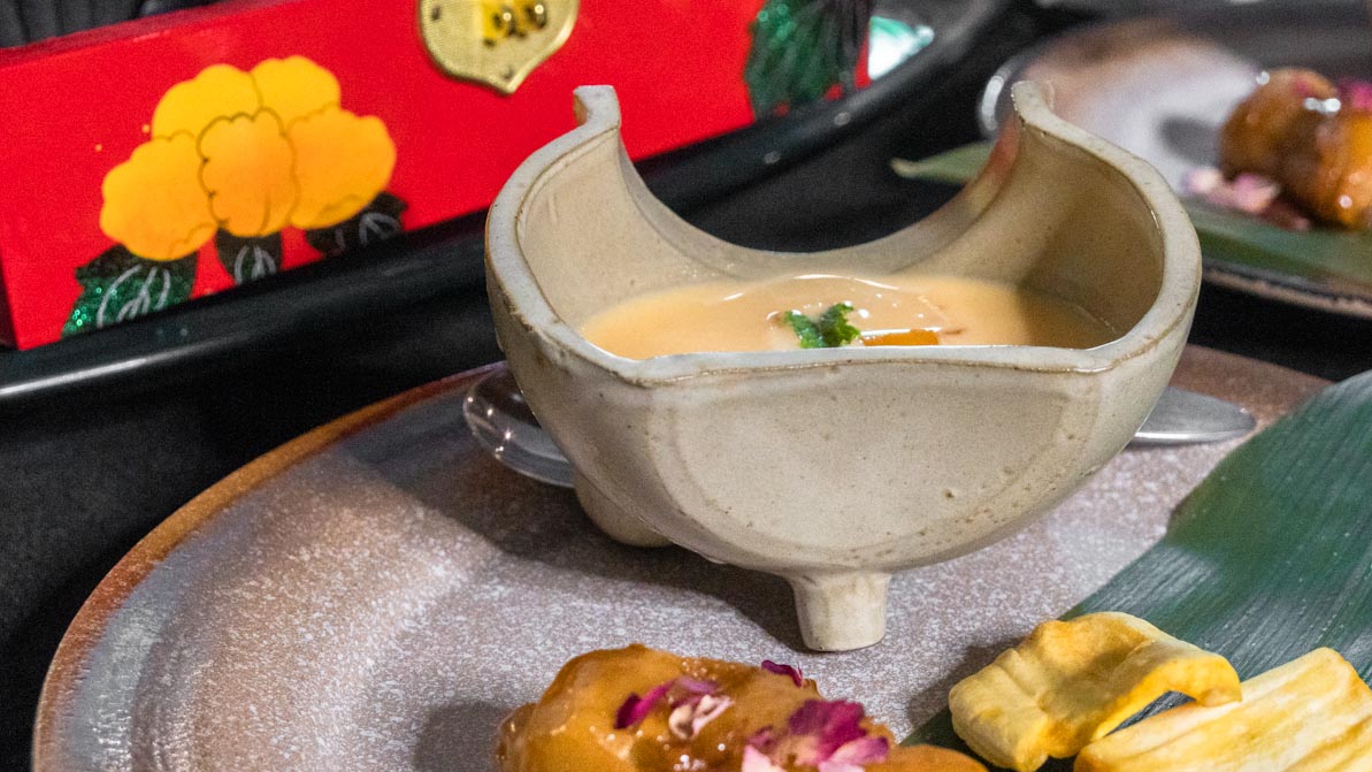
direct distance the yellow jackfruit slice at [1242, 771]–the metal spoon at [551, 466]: 13.2 cm.
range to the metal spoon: 43.1 cm.
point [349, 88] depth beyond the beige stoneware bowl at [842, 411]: 11.0 cm.
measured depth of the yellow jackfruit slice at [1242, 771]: 35.5 cm.
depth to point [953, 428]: 35.8 cm.
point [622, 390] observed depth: 34.8 cm.
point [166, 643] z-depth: 38.3 cm.
